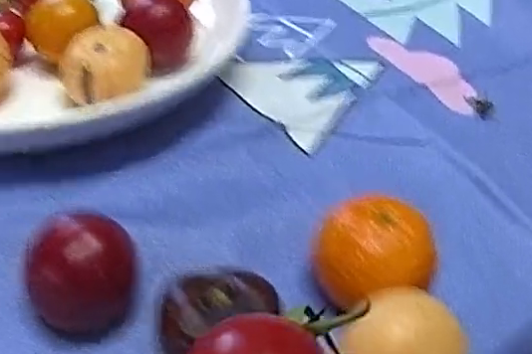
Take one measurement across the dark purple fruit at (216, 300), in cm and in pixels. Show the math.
Actual span: about 3.9 cm
Endpoints: (159, 327), (264, 278)
Span in the image = sqrt((264 - 159)^2 + (327 - 278)^2) = 116 px
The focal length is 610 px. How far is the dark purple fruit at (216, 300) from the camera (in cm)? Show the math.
Distance from the camera = focal length * actual span / span in the image = 610 * 3.9 / 116 = 20.5 cm
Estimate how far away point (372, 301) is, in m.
0.18
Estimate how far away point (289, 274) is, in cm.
23.7
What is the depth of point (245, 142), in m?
0.29
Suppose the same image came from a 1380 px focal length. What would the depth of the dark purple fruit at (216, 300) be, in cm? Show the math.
Distance from the camera = focal length * actual span / span in the image = 1380 * 3.9 / 116 = 46.4 cm
